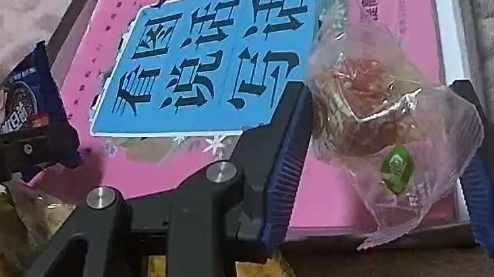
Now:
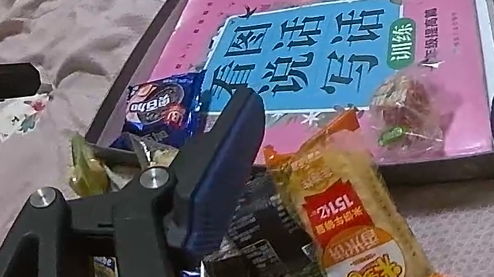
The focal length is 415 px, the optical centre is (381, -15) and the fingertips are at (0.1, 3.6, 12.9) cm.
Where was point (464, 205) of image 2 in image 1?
out of view
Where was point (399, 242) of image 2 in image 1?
out of view
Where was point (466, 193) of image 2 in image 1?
[417, 266]
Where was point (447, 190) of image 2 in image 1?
[390, 260]
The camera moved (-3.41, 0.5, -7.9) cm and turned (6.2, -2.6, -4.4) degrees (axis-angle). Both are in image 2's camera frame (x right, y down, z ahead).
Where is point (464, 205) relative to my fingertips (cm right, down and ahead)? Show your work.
Same point in image 1: out of view, so can't triangulate
Depth by eye: about 18.2 cm
Right of the camera: about 4.1 cm
Down from the camera: about 11.0 cm
From the fingertips = (right, down, depth) - fingertips = (4.1, 11.0, 18.2) - (0.1, 3.6, 12.9) = (4.0, 7.4, 5.3) cm
Is that point where the fingertips would close? no
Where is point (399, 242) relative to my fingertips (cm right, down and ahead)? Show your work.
Same point in image 1: out of view, so can't triangulate
Depth by eye: about 15.0 cm
Right of the camera: about 0.8 cm
Down from the camera: about 10.8 cm
From the fingertips = (right, down, depth) - fingertips = (0.8, 10.8, 15.0) - (0.1, 3.6, 12.9) = (0.7, 7.2, 2.1) cm
Is that point where the fingertips would close? no
